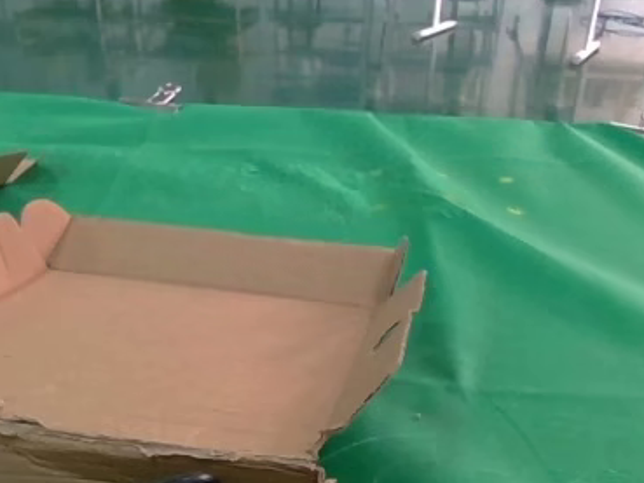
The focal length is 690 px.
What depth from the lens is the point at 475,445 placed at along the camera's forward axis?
325 millimetres

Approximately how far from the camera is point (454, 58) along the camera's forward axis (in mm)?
3210

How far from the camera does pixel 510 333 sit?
1.318 ft

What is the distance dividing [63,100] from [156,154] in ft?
0.631

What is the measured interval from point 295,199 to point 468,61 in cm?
282.5

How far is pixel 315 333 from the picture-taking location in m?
0.384

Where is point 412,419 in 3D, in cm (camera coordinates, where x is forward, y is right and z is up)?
(34.1, 4.6, -9.0)

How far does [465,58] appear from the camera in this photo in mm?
3204

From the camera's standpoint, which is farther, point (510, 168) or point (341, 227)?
point (510, 168)

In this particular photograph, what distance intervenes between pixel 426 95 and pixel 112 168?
2386 mm

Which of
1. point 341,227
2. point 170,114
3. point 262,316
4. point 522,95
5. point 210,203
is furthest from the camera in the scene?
point 522,95

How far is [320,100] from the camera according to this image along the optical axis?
285.3cm

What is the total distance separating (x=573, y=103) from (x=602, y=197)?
92.63 inches

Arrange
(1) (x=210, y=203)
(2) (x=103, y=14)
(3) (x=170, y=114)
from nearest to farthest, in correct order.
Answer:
(1) (x=210, y=203) → (3) (x=170, y=114) → (2) (x=103, y=14)

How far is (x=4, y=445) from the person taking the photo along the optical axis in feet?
0.938

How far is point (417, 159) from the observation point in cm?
62.5

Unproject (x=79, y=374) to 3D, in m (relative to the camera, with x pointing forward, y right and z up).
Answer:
(0.333, -0.119, -0.065)

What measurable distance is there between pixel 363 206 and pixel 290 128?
179 millimetres

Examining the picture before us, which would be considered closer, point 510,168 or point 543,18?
point 510,168

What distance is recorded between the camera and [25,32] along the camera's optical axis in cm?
366.4

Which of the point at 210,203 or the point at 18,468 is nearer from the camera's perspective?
the point at 18,468

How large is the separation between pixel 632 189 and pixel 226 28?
3398 mm

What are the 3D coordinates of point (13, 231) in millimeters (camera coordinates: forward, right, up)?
(440, -198, 7)
